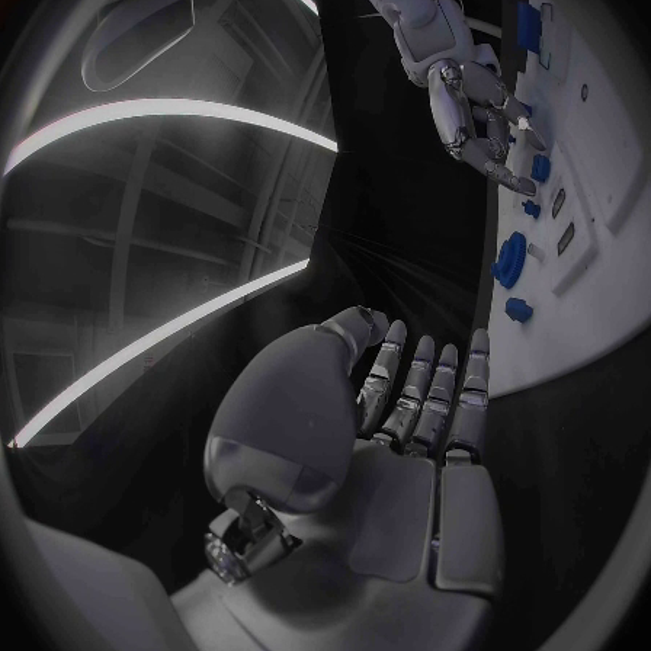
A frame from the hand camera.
Ranking the surface at [173, 255] and the surface at [223, 388] by depth, the farther comes out as the surface at [173, 255].
From where the picture was taken, the surface at [403, 240] is about 1.250 m away.
The image puts the surface at [372, 130] at a depth of 1.172 m.
The depth of the surface at [179, 271] is 1.831 m.
In this image, the depth of the surface at [201, 394] is roughly 0.621 m.
From the surface at [164, 372] to the surface at [179, 271] it is 1.664 m.
